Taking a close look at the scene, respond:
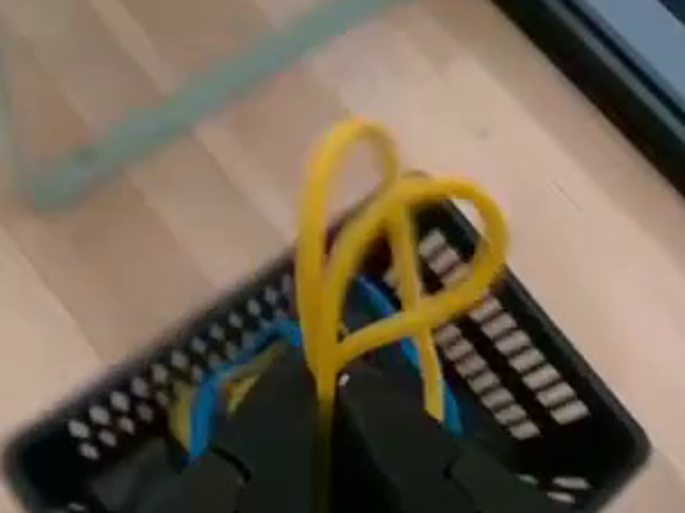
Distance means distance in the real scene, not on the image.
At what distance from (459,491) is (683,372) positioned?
27.8cm

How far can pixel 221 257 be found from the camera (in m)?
0.275

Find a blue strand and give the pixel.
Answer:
(376,298)

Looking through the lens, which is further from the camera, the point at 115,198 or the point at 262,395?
the point at 115,198

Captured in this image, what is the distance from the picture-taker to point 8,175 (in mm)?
262

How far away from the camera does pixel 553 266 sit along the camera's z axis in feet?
1.035

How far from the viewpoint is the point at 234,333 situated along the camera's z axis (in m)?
0.225

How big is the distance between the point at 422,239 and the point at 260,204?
0.068 metres

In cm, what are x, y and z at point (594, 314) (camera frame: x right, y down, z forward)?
(9.9, 2.3, 31.2)

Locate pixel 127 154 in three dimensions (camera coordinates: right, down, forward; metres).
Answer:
(-0.083, -0.039, 0.278)

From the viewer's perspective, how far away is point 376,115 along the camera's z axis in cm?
31.8

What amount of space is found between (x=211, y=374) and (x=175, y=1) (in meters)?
0.169

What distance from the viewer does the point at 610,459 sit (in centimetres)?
23.5

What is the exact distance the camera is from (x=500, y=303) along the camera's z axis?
0.247 metres

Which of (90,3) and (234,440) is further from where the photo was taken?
(90,3)

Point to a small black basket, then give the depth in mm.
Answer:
[557, 422], 252 mm

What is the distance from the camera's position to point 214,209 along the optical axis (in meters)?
0.281

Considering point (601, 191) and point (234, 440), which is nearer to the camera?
point (234, 440)

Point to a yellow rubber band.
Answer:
(386,234)
